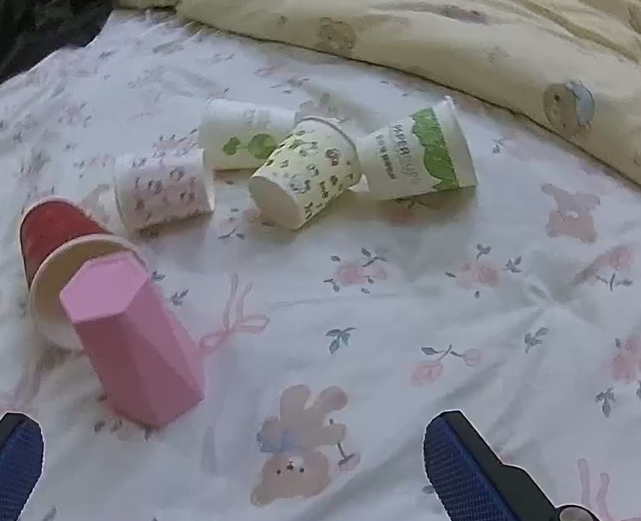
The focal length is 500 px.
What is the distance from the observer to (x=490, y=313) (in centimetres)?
31.0

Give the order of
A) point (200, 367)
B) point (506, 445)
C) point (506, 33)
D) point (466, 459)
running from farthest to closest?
point (506, 33) → point (200, 367) → point (506, 445) → point (466, 459)

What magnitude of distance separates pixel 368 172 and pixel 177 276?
16.6cm

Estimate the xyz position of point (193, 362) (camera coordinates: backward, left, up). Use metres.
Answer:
(-0.296, 0.078, -0.063)

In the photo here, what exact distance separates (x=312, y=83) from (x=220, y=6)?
25.5cm

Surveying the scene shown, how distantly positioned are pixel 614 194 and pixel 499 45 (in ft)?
0.583

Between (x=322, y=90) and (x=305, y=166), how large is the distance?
0.639 feet

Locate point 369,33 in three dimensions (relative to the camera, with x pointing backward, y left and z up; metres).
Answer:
(-0.511, -0.062, 0.252)

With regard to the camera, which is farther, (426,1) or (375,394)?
(426,1)

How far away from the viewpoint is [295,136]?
377mm

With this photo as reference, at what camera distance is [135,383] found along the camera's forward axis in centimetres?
25.6

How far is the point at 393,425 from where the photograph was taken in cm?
26.5

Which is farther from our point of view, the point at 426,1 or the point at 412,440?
the point at 426,1

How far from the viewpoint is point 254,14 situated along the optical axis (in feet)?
2.022

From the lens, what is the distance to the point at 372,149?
36.5 cm

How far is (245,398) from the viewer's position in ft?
0.946

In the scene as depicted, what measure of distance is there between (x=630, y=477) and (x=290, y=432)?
0.197 metres

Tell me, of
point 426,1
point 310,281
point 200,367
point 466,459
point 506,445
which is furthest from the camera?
point 426,1

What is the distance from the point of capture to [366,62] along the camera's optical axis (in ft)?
1.798

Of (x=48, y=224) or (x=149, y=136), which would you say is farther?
(x=149, y=136)

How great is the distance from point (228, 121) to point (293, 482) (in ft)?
0.987

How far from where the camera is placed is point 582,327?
28.7cm

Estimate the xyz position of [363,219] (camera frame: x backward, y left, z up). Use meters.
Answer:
(-0.389, -0.034, 0.032)
